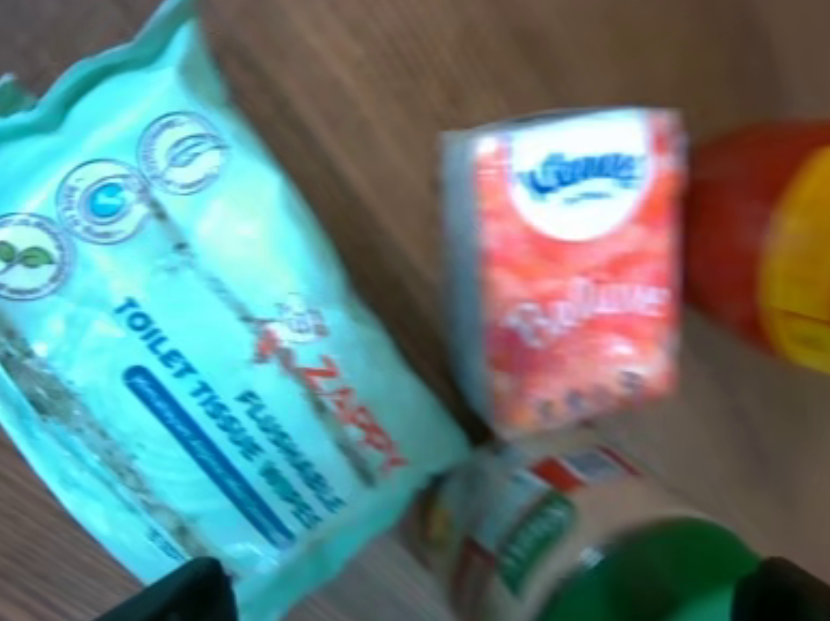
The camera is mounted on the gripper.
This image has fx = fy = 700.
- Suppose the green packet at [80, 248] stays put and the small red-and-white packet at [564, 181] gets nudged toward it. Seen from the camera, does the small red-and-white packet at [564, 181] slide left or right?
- Left.
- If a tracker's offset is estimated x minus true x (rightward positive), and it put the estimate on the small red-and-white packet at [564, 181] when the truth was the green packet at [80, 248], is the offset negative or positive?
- Positive.
